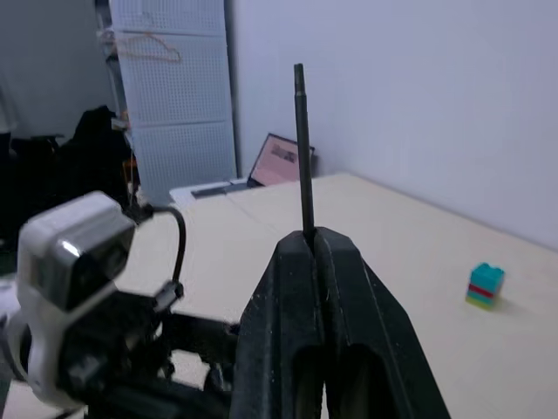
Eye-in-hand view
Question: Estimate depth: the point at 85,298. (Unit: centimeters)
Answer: 16.6 cm

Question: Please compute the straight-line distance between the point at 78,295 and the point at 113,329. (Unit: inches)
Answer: 0.9 in

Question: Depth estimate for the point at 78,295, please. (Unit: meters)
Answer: 0.160 m

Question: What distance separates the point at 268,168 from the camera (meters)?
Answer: 1.210 m

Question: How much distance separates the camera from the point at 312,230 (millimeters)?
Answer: 95 mm

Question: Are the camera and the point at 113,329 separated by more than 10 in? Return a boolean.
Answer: False

